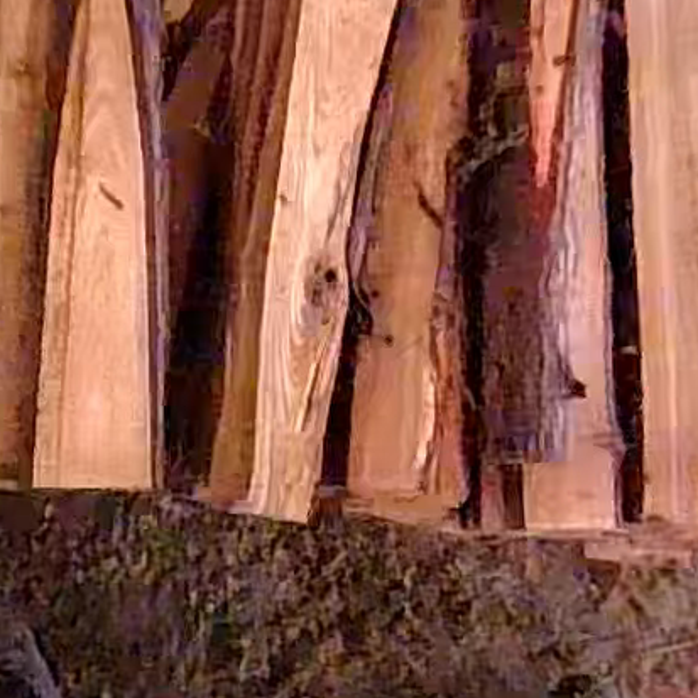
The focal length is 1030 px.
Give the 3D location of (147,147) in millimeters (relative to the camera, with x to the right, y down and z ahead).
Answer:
(-173, -172, 877)

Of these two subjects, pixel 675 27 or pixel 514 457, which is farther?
pixel 675 27

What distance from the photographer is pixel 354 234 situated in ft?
2.908

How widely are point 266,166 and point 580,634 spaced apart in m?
0.665

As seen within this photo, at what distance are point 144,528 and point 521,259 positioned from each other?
57.1 cm

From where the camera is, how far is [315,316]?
2.821ft

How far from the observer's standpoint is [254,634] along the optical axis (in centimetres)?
119.0

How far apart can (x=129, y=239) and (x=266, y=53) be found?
214 mm

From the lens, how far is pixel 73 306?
2.740 feet

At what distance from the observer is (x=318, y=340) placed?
85.8cm

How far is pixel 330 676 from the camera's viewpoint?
46.58 inches

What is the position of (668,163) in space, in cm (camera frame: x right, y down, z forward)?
(27.7, -16.2, 91.6)

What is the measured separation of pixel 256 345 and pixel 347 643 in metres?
0.486

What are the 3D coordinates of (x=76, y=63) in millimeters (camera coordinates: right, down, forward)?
(-236, -247, 887)

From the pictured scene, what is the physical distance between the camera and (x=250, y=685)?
118.1 centimetres

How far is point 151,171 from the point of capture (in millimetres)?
878

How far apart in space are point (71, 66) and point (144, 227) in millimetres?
160

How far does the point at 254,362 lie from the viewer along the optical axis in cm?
85.1

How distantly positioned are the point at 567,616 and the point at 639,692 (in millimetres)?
121
